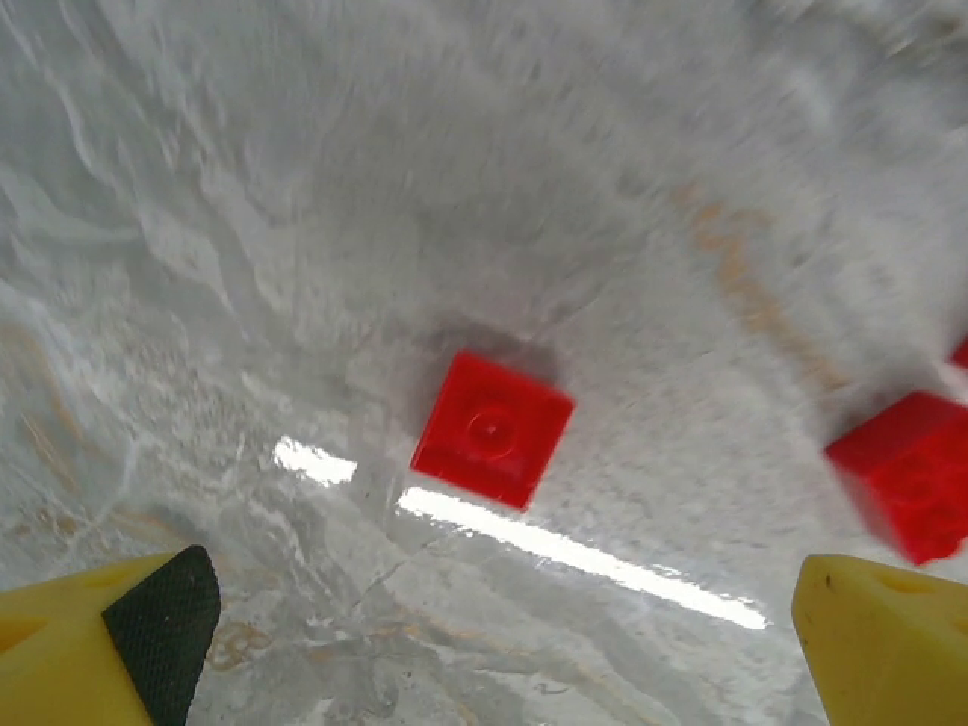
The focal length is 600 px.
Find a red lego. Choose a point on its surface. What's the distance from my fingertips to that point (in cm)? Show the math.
Where the fingertips would meet: pixel (499, 587), depth ~ 9.3 cm
Red lego: pixel (495, 427), depth ~ 14.9 cm
Ahead = object depth - fingertip depth = 14.9 - 9.3 = 5.6 cm
Right of the fingertips ~ 0.0 cm
Down from the fingertips ~ -1.9 cm
Total distance = sqrt(ahead**2 + right**2 + down**2) = sqrt(5.6**2 + 0.0**2 + (-1.9)**2) = 5.9 cm
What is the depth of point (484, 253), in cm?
15.1
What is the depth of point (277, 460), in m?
0.161
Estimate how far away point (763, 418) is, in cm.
16.2
